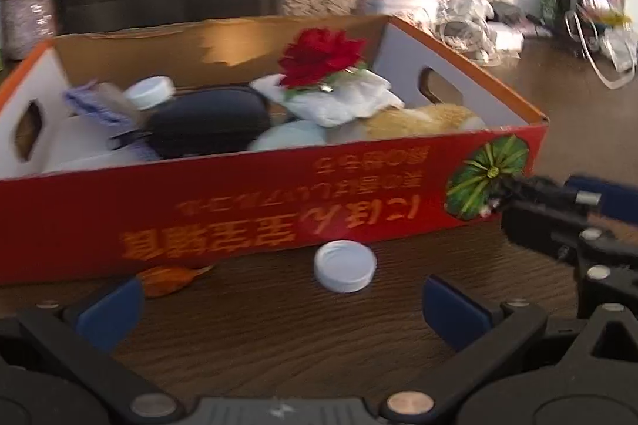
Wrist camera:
Operator: To carry the red flower seen at (325, 58) over to the small orange scrap seen at (169, 278), should the arm head toward the left side of the frame?
Robot: yes
Operator: From the camera's viewpoint, on which side of the dark pouch seen at (207, 124) is the red flower seen at (325, 58) located: left or right?
Robot: right
Operator: Were the white bottle cap seen at (343, 265) swapped with the small orange scrap seen at (169, 278), would the white bottle cap seen at (343, 265) move toward the right side of the frame?
Robot: no
Operator: Turn this picture through a full turn: is the dark pouch seen at (207, 124) then on the left or right of it?
Robot: left
Operator: Sweeping a ruler's edge top-to-bottom across the picture, which object does it meet first, the small orange scrap seen at (169, 278) or the dark pouch seen at (207, 124)?
Robot: the dark pouch
